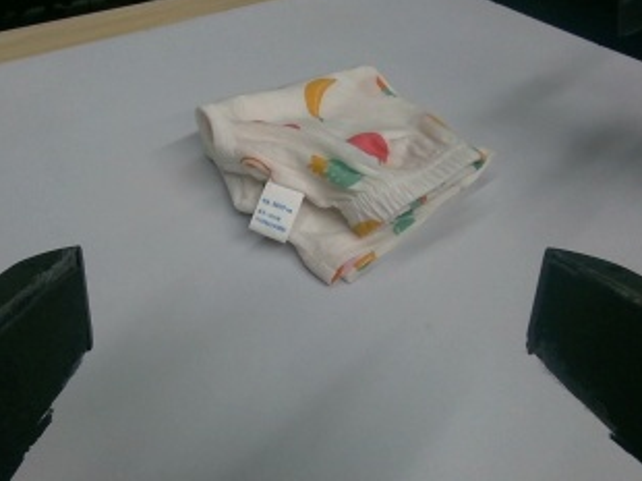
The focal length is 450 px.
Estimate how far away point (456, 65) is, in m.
0.400
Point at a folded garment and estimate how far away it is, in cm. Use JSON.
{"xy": [342, 164], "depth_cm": 23.2}
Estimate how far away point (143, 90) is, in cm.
32.0
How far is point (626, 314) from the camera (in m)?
0.067
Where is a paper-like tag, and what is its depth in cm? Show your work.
Pixel: (276, 210)
Edge pixels: (267, 234), (286, 186)
Apparent size = √((286 − 267)² + (234 − 186)²) = 52 px
Actual size ≈ 2.7 cm
Depth = focal length × actual size ÷ apparent size = 450 × 2.7 ÷ 52 = 23.4 cm
